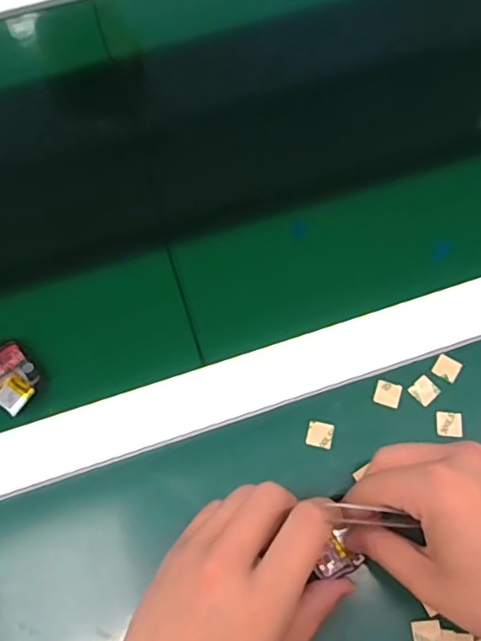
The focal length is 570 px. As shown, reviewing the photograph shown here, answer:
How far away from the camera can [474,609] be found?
248mm

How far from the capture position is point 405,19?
0.930 meters

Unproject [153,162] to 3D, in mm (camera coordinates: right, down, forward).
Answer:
(-157, -288, 1065)

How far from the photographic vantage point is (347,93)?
1.035 metres

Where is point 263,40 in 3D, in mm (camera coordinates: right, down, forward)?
(42, -480, 996)

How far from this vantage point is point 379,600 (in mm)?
314

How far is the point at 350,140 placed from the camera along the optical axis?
1.076m

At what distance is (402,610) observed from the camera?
311 millimetres

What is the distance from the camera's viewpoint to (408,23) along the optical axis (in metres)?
0.932

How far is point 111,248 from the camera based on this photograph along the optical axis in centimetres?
108.4

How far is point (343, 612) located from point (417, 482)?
0.106m

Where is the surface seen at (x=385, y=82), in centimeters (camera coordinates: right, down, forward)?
(25.6, -41.6, 100.4)

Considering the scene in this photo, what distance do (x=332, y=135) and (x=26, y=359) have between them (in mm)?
847

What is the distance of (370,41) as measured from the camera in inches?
38.21

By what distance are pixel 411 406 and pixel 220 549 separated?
0.162 meters

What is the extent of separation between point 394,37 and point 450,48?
9.3 centimetres
